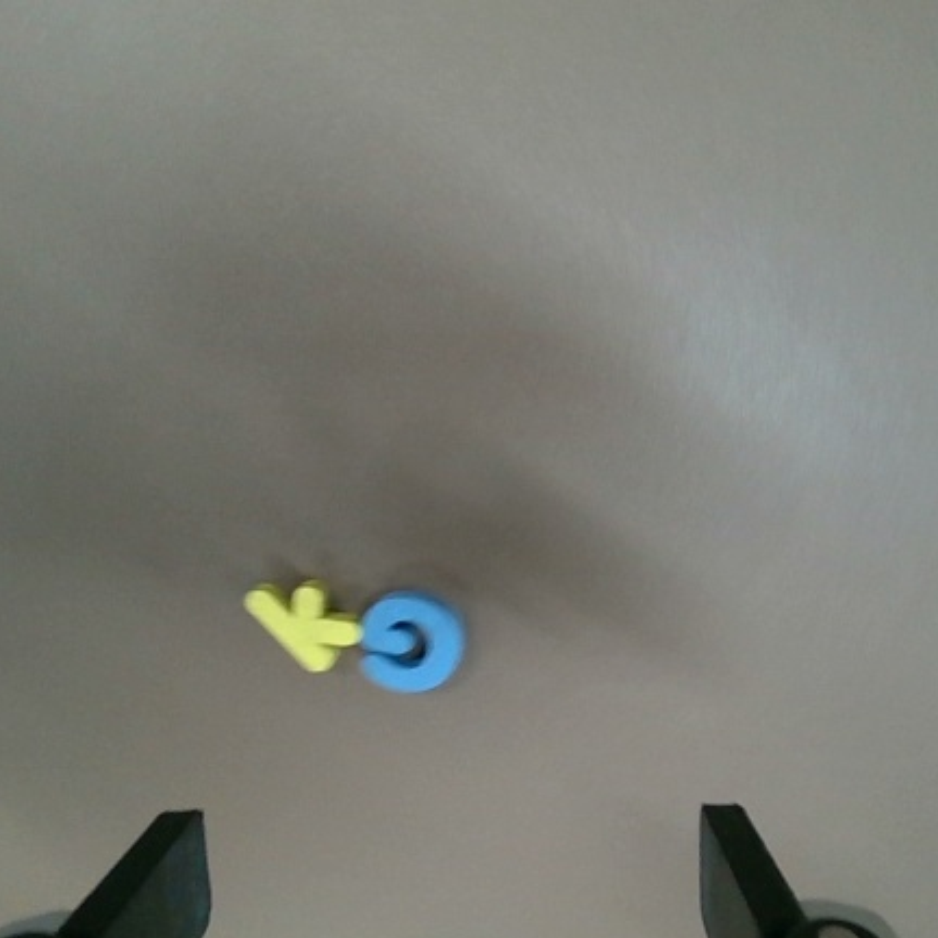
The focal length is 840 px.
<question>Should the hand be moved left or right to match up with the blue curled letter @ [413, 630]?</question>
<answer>Left, no doubt.</answer>
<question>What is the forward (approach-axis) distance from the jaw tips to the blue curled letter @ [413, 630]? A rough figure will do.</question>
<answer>The blue curled letter @ [413, 630]: 11 centimetres.</answer>
